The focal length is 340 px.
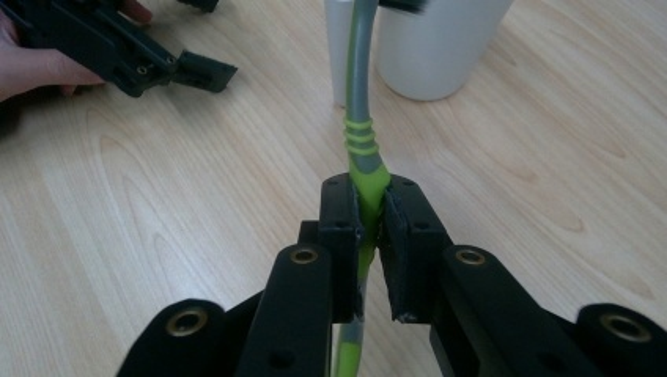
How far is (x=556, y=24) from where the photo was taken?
27.4 cm

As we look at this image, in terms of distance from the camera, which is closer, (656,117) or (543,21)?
(656,117)

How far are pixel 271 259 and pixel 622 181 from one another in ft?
0.782

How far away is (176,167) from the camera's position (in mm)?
235

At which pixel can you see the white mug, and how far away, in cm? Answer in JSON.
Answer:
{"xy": [436, 47], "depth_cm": 19.7}

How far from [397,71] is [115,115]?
0.205 meters

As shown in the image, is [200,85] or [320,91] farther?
[320,91]

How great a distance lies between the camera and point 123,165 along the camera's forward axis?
0.235 meters

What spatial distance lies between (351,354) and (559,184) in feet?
0.635

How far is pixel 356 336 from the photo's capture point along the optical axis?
11.1cm

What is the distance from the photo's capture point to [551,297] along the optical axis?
0.204 m

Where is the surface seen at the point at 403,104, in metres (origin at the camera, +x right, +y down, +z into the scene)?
(0.052, -0.061, 0.250)

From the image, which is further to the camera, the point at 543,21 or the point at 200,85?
the point at 543,21

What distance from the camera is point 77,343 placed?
19.8cm

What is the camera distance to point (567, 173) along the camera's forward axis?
0.756 feet

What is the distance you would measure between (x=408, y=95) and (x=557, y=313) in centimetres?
16.8

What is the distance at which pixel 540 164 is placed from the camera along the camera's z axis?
9.17 inches

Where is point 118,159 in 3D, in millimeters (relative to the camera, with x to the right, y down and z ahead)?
(-149, -20, 237)
